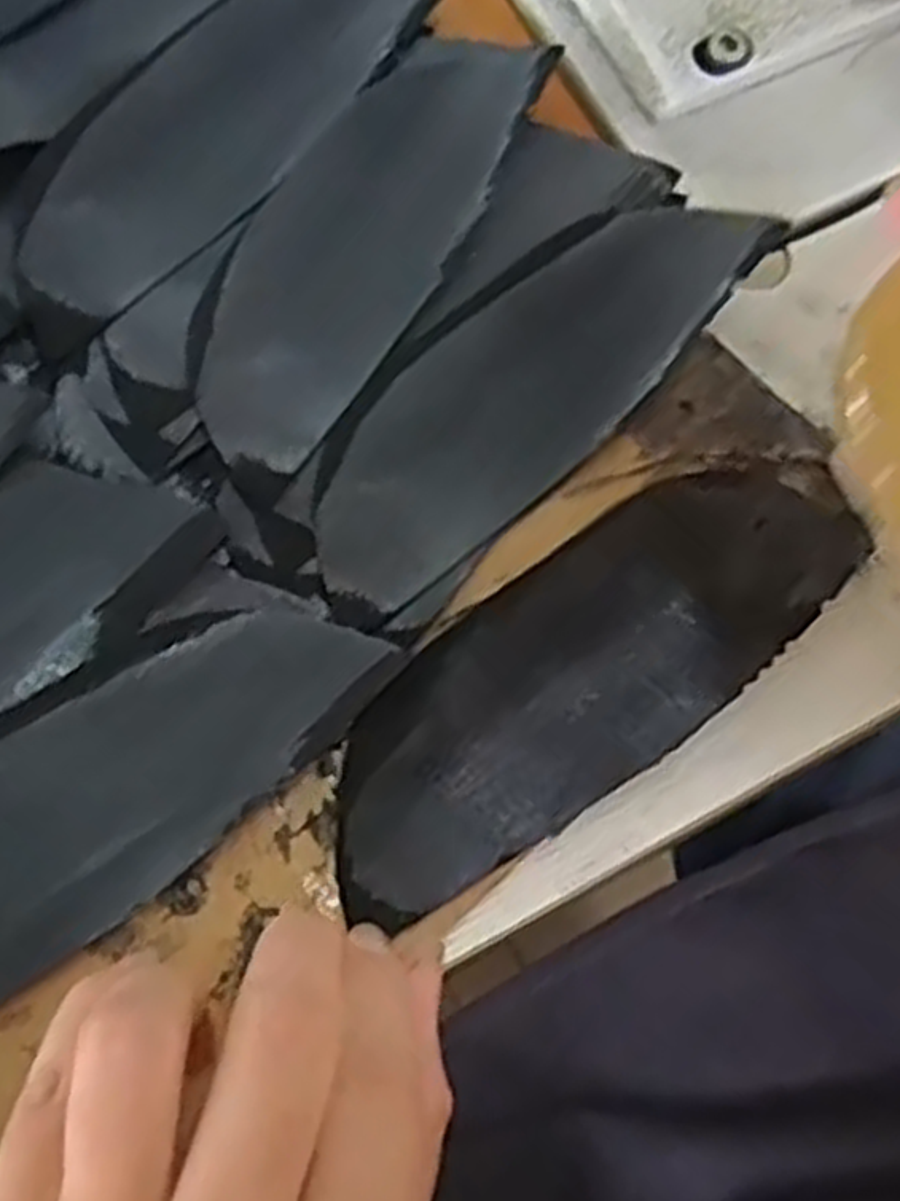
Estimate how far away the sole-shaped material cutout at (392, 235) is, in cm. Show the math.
Edges: (528, 51), (227, 465)
Physical size ~ 12.2 cm
Size in pixels = sqrt((528 - 227)**2 + (465 - 51)**2) = 512 px
Focal length ~ 1210 px
Distance from the camera = focal length * physical size / size in pixels = 1210 * 12.2 / 512 = 28.8 cm
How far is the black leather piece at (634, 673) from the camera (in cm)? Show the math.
Edges: (339, 894), (858, 517)
Physical size ~ 13.6 cm
Size in pixels = sqrt((858 - 339)**2 + (894 - 517)**2) = 641 px
Distance from the camera = focal length * physical size / size in pixels = 1210 * 13.6 / 641 = 25.7 cm
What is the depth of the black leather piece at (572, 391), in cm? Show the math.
Edges: (328, 594), (738, 215)
Physical size ~ 12.9 cm
Size in pixels = sqrt((738 - 328)**2 + (594 - 215)**2) = 558 px
Distance from the camera = focal length * physical size / size in pixels = 1210 * 12.9 / 558 = 28.0 cm
